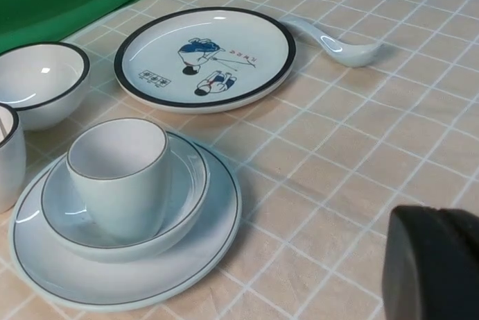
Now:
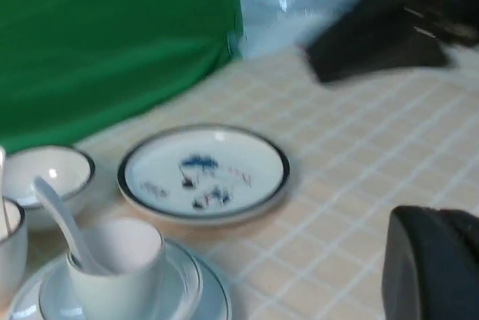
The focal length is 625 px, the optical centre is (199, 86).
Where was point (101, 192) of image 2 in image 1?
[98, 85]
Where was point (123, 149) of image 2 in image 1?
[118, 39]
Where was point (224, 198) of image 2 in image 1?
[228, 81]
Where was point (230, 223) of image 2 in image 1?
[235, 107]
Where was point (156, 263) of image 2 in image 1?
[161, 159]
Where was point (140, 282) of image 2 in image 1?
[146, 179]
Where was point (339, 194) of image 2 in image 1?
[348, 69]
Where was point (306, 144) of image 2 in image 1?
[311, 18]
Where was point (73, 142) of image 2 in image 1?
[65, 36]
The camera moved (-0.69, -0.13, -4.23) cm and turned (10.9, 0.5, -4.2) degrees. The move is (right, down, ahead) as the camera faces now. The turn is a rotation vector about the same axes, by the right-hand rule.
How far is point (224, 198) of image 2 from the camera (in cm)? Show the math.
In image 1: (228, 81)
Lens distortion: small
Corrected for the turn = (228, 81) rotated by (-10.9, -0.5, 4.2) degrees = (219, 203)
Disparity in x = 219 − 224 = -5 px, too small to triangulate
Estimated depth ≈ 66.6 cm
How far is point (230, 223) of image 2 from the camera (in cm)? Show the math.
In image 1: (235, 107)
Lens distortion: small
Corrected for the turn = (235, 107) rotated by (-10.9, -0.5, 4.2) degrees = (224, 231)
Disparity in y = 231 − 223 = 8 px, too small to triangulate
Estimated depth ≈ 63.5 cm
